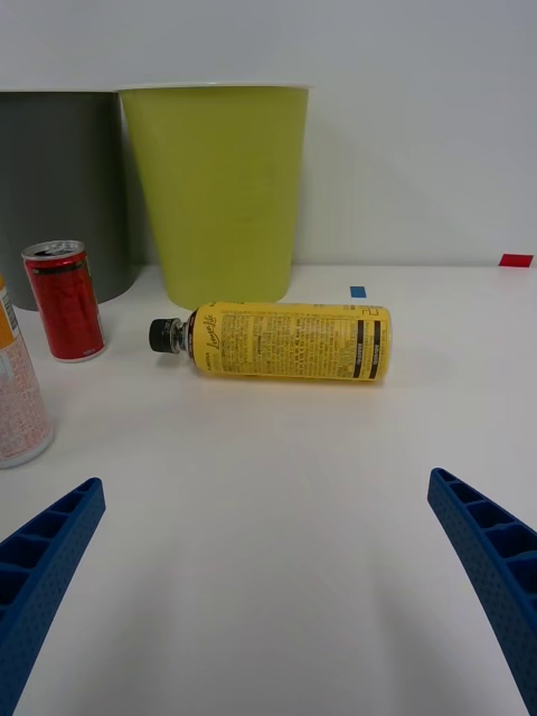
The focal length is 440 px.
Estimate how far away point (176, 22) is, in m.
0.510
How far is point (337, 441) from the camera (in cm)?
32.3
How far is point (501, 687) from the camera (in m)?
0.188
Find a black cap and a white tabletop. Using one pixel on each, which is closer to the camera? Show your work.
Black cap: pixel (163, 336), depth ~ 38.8 cm
White tabletop: pixel (270, 469), depth ~ 29.9 cm
Comparison: 29.9 < 38.8
Closer to the camera: white tabletop
